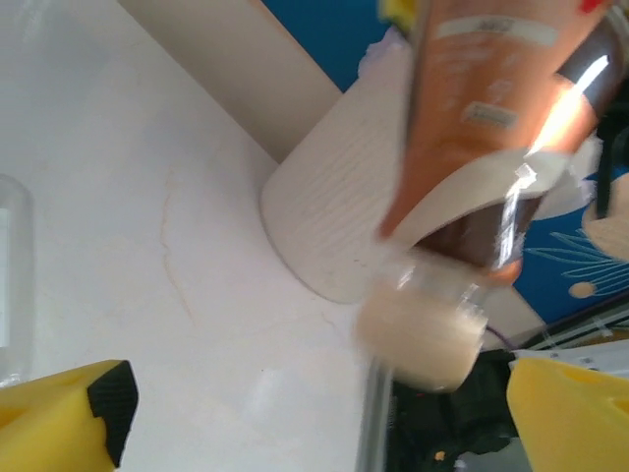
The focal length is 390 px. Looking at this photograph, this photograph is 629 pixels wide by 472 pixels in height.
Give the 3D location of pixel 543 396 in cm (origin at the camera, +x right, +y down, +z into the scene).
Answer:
(4.8, 3.4, 8.1)

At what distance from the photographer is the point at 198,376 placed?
1.032 feet

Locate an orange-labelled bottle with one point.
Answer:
[482,107]

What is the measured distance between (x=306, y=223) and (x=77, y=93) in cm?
26.7

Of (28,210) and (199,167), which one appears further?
(199,167)

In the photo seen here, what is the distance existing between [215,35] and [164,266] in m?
0.411

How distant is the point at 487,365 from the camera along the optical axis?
398mm

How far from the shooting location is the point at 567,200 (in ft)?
1.183

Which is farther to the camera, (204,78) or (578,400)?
(204,78)

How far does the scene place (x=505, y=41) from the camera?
0.398ft

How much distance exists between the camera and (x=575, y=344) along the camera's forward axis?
68.3 cm

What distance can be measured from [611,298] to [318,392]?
0.575m

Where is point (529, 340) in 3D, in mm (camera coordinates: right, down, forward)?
(407, 200, 728)

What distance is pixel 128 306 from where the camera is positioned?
0.305 metres

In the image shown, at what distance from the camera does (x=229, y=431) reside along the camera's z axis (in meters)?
0.308

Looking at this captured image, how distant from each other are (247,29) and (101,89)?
10.02 inches

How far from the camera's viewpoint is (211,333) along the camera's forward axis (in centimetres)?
34.6
